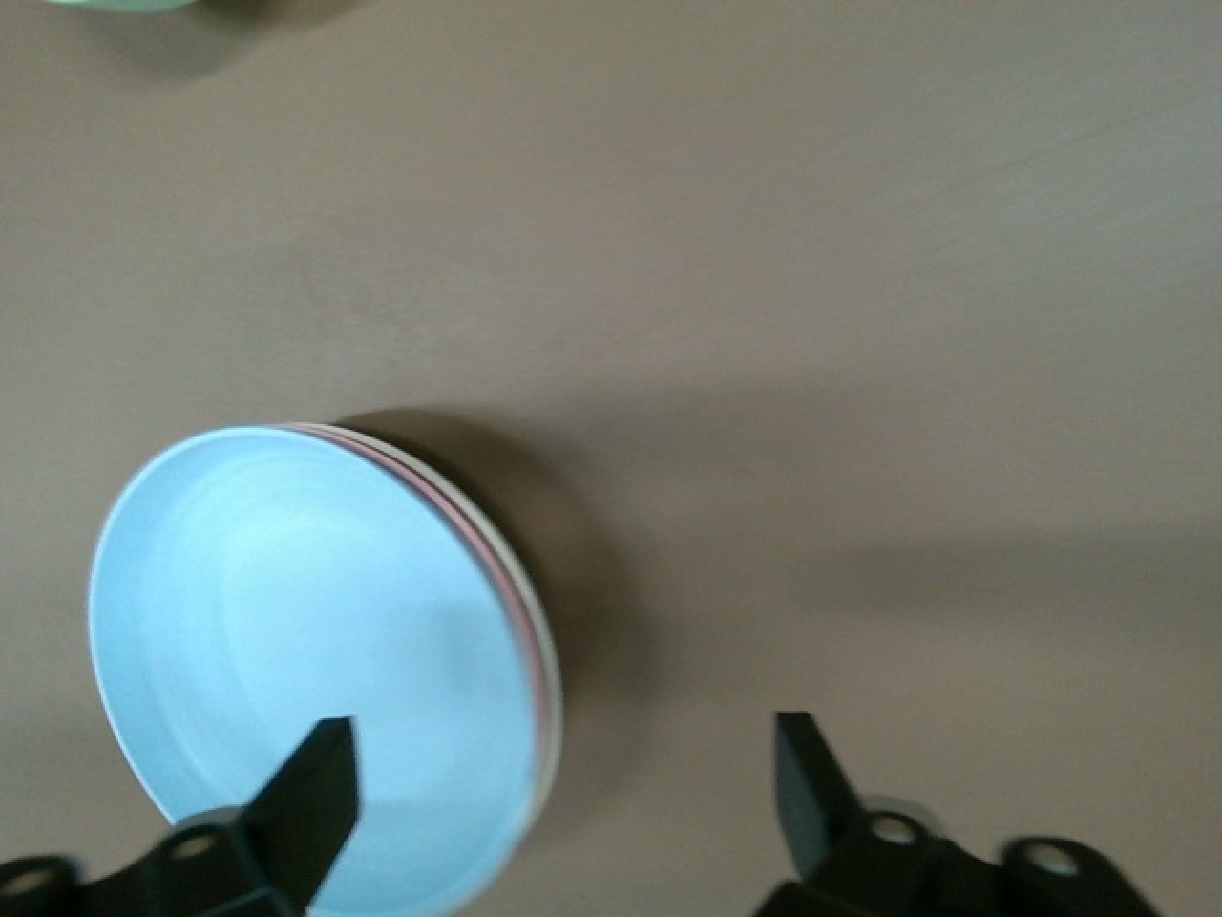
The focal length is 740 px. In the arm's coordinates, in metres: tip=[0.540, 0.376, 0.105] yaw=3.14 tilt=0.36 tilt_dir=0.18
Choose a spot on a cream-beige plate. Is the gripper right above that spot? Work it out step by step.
Cream-beige plate: at (550, 660)
Where the gripper would land: (686, 576)
Gap right in the picture ≈ -0.043 m
Gap up in the picture ≈ -0.028 m
Picture right, in the arm's axes = (cos(yaw), sin(yaw)) = (cos(3.14), sin(3.14)) = (-1.000, 0.002)
Picture up, in the arm's axes = (-sin(yaw), cos(yaw)) = (-0.002, -1.000)
Move = gap right * picture right + gap up * picture up = -0.043 * (-1.000, 0.002) + (-0.028) * (-0.002, -1.000) = (0.043, 0.028) m
New position = tip + move = (0.540, 0.376) + (0.043, 0.028) = (0.583, 0.404) m
Distance to move = sqrt(0.043^2 + 0.028^2) = 0.051 m
Lined up (within 0.02 m)? 0.051 >= 0.02, so no
